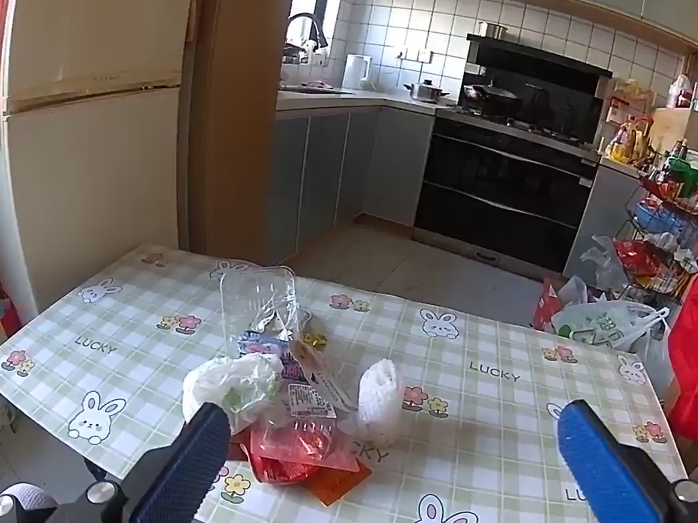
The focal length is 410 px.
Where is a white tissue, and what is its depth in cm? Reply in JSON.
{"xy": [381, 384], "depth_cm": 45.9}
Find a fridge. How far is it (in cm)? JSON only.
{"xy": [78, 150], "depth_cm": 62.6}
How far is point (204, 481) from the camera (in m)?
0.09
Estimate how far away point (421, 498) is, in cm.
45.3
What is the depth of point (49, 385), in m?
0.45
